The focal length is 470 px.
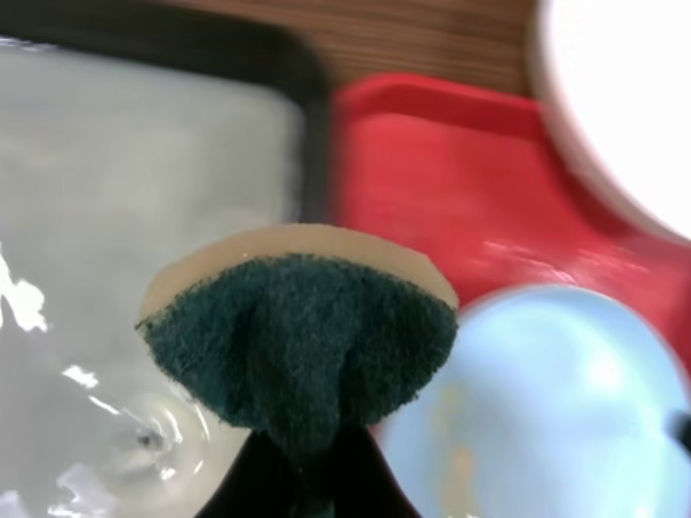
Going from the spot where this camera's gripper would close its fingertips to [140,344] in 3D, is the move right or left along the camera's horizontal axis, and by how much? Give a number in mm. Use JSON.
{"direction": "left", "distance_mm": 77}

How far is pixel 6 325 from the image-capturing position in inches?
6.69

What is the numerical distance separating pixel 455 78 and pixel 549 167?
0.231 ft

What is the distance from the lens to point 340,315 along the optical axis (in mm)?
79

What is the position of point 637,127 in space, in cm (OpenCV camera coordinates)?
(16.3, -7.4, 27.2)

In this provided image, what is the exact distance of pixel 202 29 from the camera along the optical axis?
0.576ft

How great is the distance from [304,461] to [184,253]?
0.135 m

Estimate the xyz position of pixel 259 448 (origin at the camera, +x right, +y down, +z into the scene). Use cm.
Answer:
(-1.3, 2.9, 7.2)

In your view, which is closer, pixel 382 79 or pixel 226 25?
pixel 226 25

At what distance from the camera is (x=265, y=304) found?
7.7 cm

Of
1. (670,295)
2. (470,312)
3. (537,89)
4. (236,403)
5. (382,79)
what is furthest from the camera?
(670,295)

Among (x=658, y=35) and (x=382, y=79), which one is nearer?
(x=382, y=79)

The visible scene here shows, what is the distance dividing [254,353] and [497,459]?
0.208m

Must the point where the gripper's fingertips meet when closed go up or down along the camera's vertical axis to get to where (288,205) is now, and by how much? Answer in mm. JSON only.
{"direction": "up", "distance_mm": 58}

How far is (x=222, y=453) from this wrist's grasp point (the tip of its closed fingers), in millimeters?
122

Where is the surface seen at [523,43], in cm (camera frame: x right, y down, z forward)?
(9.6, -11.7, 26.0)

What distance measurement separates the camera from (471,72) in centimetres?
24.7

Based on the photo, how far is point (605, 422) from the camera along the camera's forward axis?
266 millimetres

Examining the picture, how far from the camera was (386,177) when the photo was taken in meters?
0.226

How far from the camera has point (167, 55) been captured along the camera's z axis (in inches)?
7.34

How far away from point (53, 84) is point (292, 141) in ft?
0.325

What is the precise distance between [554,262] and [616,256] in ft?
0.142

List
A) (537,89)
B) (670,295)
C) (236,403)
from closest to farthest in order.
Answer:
1. (236,403)
2. (537,89)
3. (670,295)

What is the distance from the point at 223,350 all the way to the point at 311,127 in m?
0.154

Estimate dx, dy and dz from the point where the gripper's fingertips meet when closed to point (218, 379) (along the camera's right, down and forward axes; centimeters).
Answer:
(-1.5, -1.3, -1.5)

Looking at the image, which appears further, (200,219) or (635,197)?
(635,197)

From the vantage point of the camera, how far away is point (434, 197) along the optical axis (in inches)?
9.26
